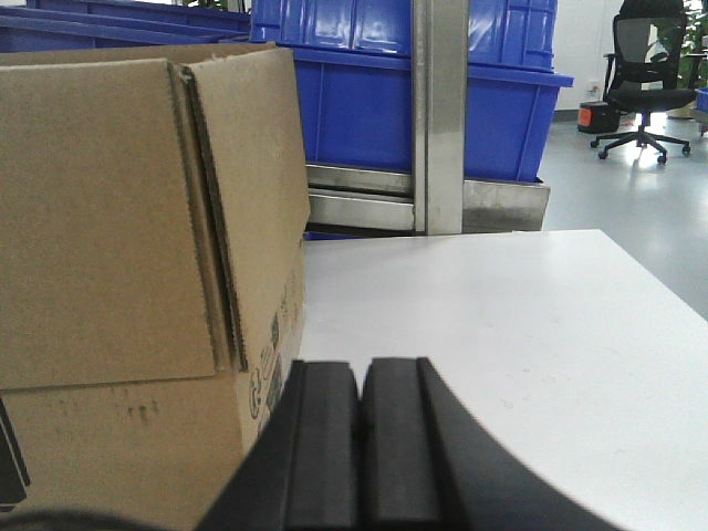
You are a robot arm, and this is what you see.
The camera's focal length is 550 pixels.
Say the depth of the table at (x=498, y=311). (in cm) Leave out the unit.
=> 54.6
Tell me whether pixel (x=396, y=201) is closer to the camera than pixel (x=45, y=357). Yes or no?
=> no
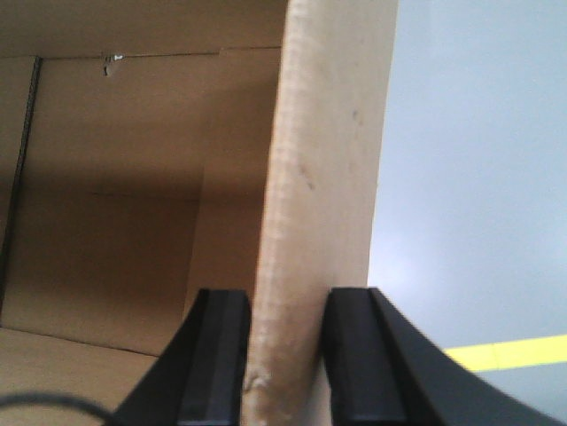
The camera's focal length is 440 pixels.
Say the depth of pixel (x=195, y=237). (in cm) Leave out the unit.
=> 36.9
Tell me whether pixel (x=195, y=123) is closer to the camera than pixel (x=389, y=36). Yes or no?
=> no
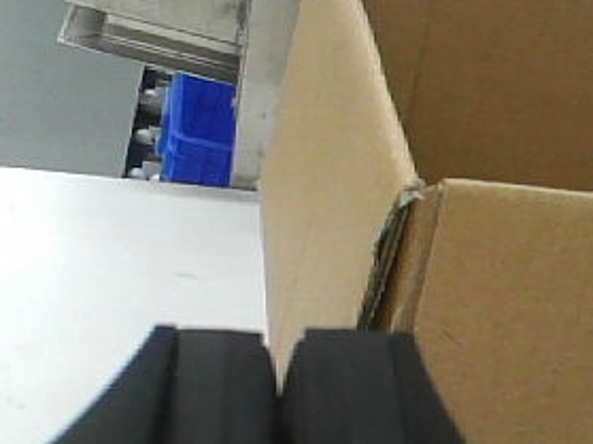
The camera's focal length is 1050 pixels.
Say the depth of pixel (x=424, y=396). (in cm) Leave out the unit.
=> 10.0
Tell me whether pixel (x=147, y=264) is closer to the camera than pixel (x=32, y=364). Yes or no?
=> no
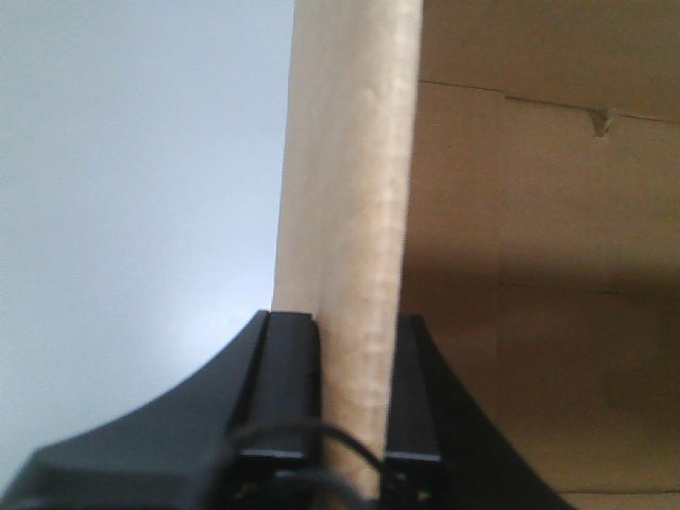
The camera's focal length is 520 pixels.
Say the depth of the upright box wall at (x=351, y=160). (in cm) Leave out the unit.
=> 9.2
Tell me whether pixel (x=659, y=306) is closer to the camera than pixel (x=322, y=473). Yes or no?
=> no
